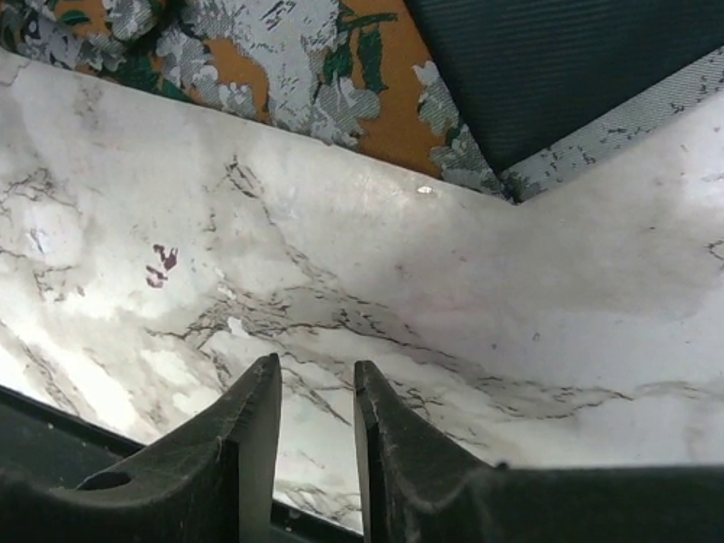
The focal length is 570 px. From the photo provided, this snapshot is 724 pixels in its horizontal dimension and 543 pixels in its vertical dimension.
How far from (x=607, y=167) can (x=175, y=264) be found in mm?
133

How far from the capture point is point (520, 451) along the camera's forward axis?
154mm

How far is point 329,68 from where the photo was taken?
13.2 centimetres

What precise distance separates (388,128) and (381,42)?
18 millimetres

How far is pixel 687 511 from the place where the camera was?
0.032m

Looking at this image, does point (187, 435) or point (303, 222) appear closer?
point (187, 435)

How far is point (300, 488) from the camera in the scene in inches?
7.93

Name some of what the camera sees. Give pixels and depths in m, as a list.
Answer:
- table (449, 309): 0.148 m

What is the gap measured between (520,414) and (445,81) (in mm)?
86

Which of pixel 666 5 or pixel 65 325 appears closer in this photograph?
pixel 666 5

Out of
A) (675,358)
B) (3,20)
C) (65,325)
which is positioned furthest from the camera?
(65,325)

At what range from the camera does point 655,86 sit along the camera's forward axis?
11.1cm

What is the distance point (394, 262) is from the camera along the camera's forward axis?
0.150m

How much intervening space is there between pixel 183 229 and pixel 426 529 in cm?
15.3

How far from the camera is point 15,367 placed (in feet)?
0.868

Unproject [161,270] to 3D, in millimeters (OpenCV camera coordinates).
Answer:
(-69, 0, 192)

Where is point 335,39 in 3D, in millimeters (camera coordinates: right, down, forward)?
(-6, -51, 128)

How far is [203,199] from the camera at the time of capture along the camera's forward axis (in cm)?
17.1
